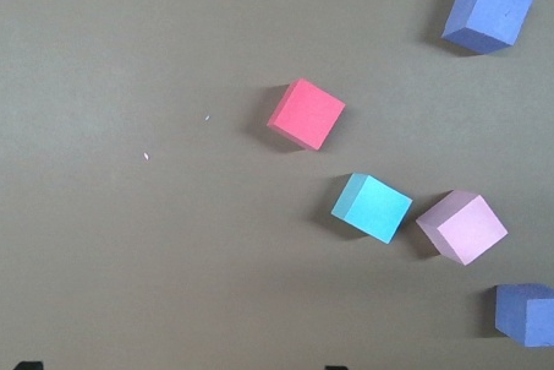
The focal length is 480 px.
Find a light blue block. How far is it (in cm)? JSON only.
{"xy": [369, 205], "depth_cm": 54.7}
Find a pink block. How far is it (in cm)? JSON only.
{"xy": [306, 113], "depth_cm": 53.1}
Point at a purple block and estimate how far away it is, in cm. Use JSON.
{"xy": [535, 314], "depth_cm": 55.8}
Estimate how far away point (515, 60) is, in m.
0.587
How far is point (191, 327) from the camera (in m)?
0.623
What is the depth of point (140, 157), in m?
0.593
